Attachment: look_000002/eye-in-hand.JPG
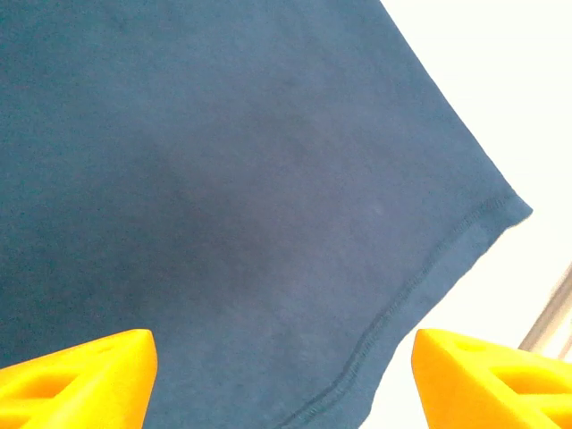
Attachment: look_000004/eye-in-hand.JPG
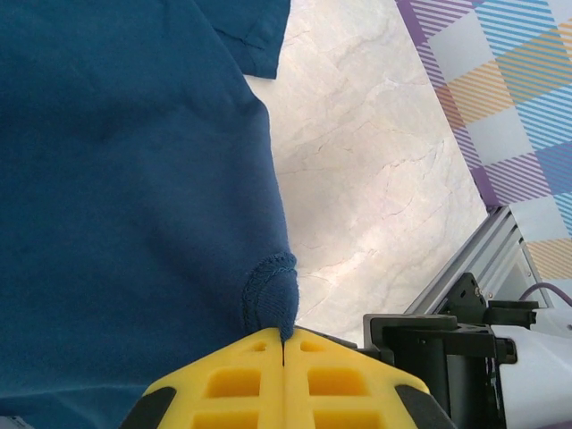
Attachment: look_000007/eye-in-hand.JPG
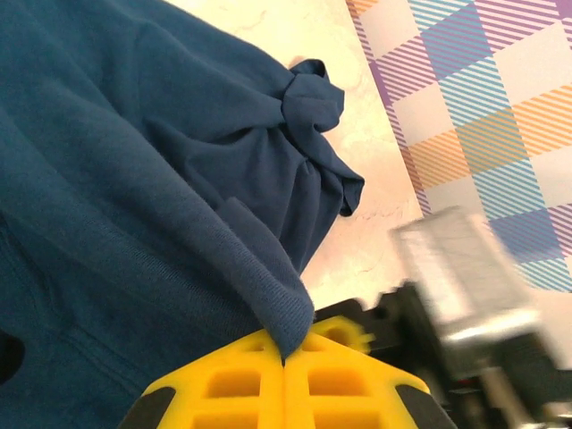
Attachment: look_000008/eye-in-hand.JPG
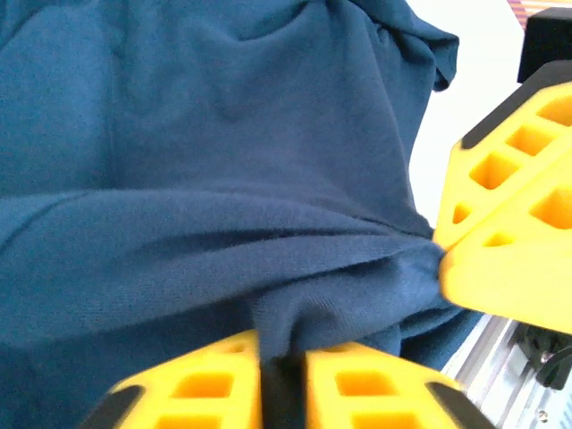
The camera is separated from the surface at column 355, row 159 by 227 millimeters.
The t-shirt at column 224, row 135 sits 210 millimeters from the camera.
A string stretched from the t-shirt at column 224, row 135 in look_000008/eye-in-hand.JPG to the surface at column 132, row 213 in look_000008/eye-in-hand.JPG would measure 125 millimeters.
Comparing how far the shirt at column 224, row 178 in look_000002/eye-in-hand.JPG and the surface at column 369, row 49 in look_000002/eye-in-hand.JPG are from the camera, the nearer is the shirt at column 224, row 178 in look_000002/eye-in-hand.JPG.
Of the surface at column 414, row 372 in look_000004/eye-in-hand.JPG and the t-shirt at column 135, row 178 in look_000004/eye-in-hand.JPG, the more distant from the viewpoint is the t-shirt at column 135, row 178 in look_000004/eye-in-hand.JPG.
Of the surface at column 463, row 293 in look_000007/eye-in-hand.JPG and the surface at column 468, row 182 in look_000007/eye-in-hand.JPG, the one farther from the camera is the surface at column 468, row 182 in look_000007/eye-in-hand.JPG.
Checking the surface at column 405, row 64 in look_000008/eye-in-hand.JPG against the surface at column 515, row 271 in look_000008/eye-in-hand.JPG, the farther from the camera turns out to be the surface at column 405, row 64 in look_000008/eye-in-hand.JPG.
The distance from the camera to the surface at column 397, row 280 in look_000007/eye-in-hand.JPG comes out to 488 millimeters.
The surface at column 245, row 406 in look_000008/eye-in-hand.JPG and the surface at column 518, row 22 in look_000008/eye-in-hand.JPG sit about 599 millimeters from each other.
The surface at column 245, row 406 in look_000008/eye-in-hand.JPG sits 58 millimeters from the camera.
